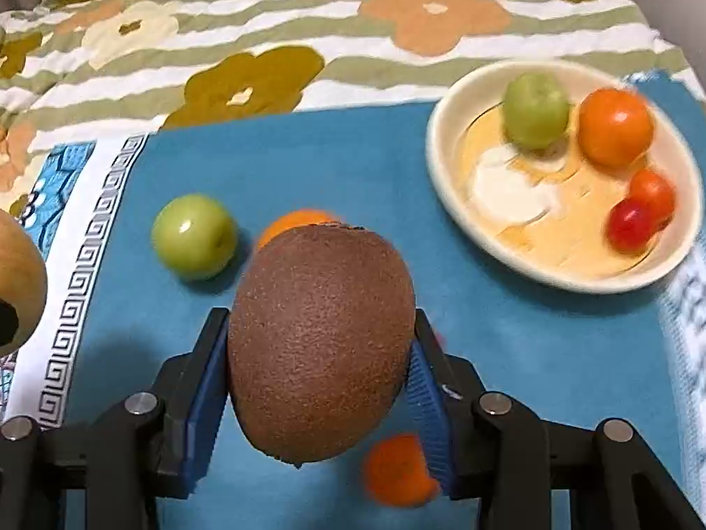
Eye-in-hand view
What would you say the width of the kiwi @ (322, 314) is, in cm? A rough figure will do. Roughly 4 cm.
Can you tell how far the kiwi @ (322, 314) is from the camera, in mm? I'd say 92 mm.
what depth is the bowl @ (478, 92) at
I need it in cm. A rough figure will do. Looks like 30 cm.
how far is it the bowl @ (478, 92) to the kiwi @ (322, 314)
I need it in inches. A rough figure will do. About 10 in.
